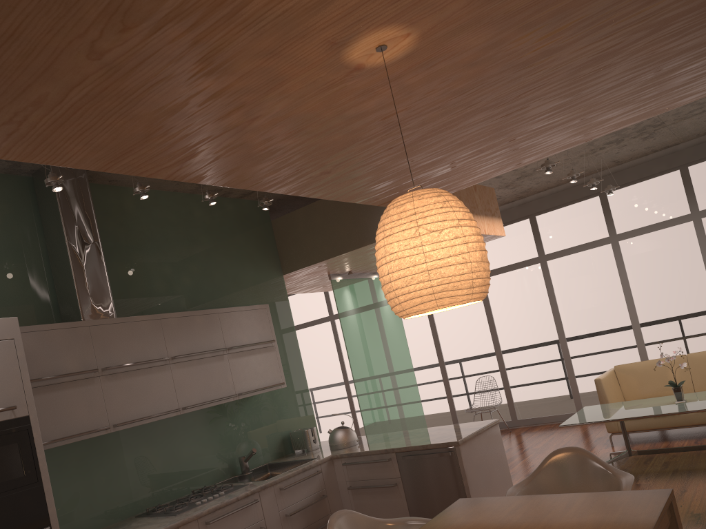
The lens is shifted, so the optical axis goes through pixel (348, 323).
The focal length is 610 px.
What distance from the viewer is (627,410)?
19.4 feet

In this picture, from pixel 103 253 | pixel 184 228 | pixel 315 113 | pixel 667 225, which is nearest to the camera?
pixel 315 113

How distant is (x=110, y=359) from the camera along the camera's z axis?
4.04 m

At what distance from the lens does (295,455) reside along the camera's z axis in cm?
553

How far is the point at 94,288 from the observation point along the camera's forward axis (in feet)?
13.7

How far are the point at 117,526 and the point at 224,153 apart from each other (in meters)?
2.63

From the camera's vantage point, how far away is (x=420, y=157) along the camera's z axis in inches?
151

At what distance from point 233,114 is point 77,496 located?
9.30ft

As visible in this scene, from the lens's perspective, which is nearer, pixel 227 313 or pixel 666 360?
pixel 227 313

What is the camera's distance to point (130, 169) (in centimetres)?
297

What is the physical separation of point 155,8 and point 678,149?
790 centimetres

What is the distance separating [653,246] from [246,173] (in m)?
6.66

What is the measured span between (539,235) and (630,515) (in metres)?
7.15

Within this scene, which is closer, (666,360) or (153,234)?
(153,234)

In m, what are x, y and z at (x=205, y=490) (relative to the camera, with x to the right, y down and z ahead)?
(-1.09, 1.27, 4.64)

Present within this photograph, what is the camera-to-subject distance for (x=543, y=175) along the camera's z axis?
7884 millimetres

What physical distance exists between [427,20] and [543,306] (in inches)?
292

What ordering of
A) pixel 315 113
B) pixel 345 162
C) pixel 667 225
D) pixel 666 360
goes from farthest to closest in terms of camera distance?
pixel 667 225 → pixel 666 360 → pixel 345 162 → pixel 315 113

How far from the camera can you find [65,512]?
397 cm

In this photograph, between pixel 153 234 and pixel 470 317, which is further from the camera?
pixel 470 317

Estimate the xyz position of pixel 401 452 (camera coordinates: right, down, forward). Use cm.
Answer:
(41, 99, 469)

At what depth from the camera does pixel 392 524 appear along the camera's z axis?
339 cm

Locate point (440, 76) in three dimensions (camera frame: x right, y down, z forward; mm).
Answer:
(412, -1100, 2709)
